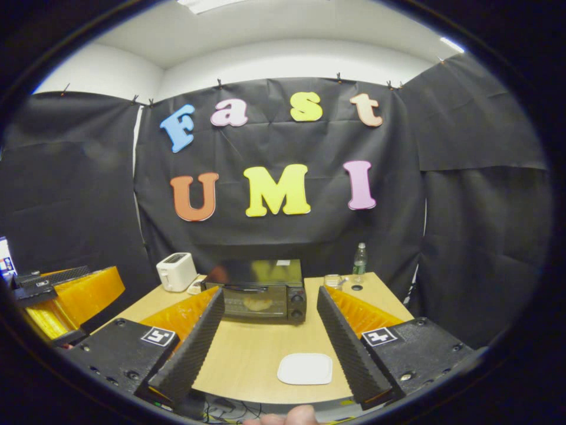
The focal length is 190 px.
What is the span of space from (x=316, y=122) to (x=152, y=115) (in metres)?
1.109

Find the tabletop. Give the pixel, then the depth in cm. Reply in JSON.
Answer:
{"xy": [251, 354], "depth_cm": 38.3}

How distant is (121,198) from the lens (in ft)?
2.626

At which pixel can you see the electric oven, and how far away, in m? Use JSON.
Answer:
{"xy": [260, 292], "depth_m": 0.527}

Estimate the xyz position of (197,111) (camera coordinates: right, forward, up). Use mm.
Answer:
(-547, 995, 764)

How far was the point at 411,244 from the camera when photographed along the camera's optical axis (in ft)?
3.270

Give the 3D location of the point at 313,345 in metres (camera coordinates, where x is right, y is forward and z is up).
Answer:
(0.101, 0.421, -0.438)

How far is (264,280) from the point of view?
0.556 metres

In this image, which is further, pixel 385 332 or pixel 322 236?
pixel 322 236

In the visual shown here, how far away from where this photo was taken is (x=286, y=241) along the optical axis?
1.047 meters

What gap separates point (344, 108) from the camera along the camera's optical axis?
1.023 meters

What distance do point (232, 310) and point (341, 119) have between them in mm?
1269

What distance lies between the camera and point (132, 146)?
84.5cm

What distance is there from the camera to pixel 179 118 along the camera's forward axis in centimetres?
96.6

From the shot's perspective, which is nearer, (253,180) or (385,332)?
(385,332)

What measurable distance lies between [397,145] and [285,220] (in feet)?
3.017

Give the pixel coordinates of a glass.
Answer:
[332,281]

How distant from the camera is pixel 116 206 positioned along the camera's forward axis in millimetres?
766

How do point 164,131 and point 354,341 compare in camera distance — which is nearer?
point 354,341

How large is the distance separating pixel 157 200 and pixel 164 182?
14.1 cm

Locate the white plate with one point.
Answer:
(305, 369)
